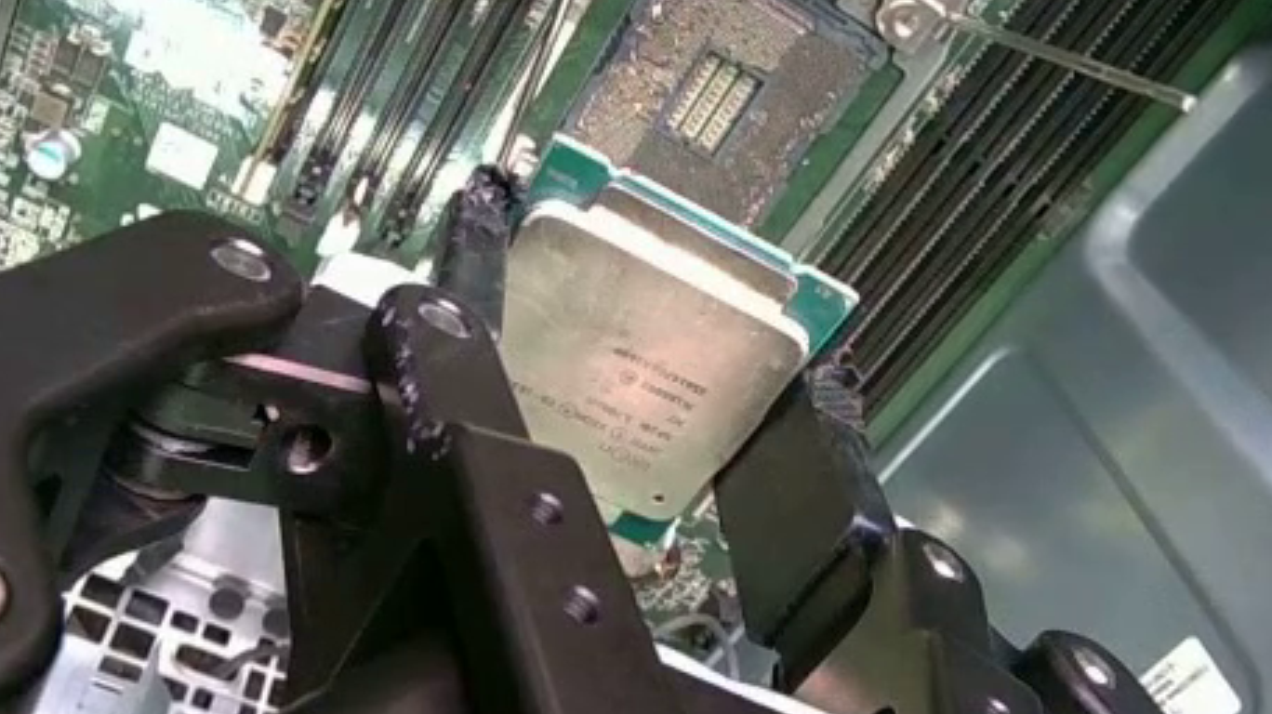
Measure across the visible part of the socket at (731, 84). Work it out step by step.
True span ~ 4.9 cm
Opposite edges: (623, 22), (819, 135)
Span in pixels = sqrt((819 - 623)**2 + (135 - 22)**2) = 226 px
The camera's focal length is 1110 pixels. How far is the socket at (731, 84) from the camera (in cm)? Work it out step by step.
Distance from the camera = focal length * true span / span in pixels = 1110 * 4.9 / 226 = 24.1 cm
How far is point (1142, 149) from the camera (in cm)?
24.4
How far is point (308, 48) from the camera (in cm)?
23.1
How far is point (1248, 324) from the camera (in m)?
0.21
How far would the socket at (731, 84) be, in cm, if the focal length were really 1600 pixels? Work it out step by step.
Distance from the camera = focal length * true span / span in pixels = 1600 * 4.9 / 226 = 34.7 cm
